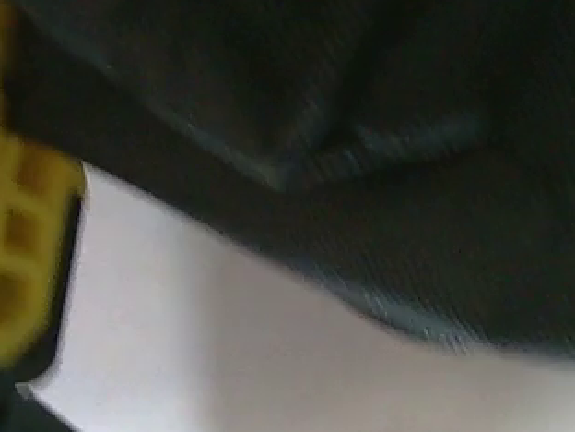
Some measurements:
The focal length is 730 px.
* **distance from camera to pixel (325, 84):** 0.08 m
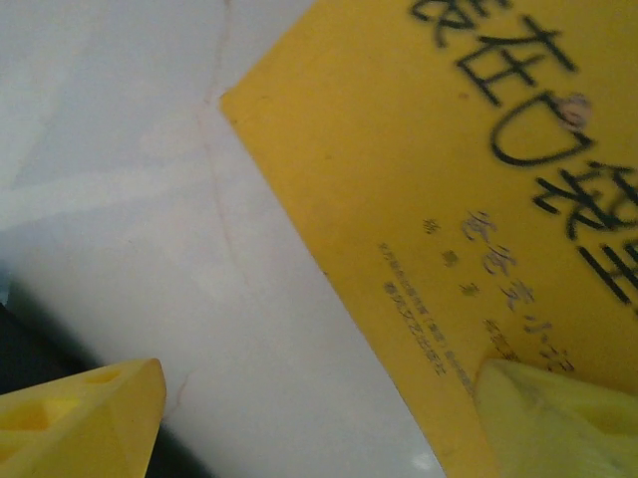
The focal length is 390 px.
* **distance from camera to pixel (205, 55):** 0.12 m
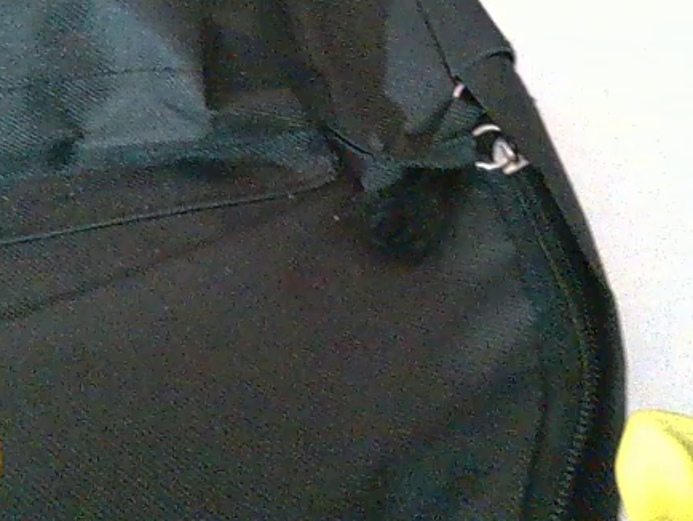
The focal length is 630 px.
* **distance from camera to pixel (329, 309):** 0.16 m
